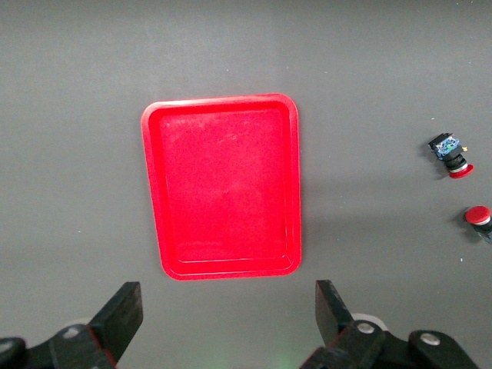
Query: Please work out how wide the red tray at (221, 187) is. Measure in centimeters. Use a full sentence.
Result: Measured across, the red tray at (221, 187) comes to 27.2 centimeters.
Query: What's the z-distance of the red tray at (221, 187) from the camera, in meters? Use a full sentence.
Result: The red tray at (221, 187) has a depth from the camera of 0.558 meters.
